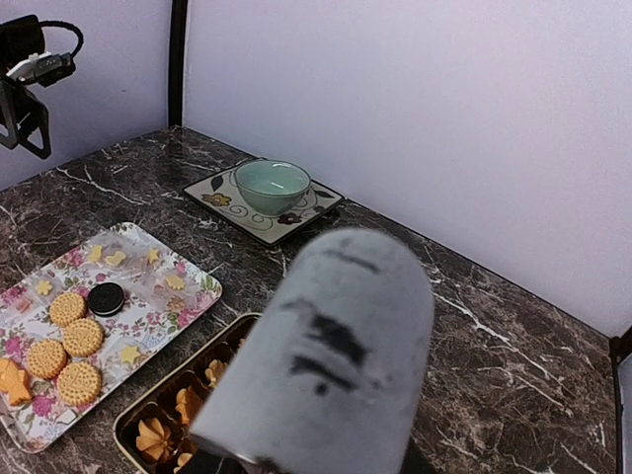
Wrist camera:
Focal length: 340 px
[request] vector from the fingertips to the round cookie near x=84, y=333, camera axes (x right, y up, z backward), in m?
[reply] (-0.238, -0.050, -0.204)
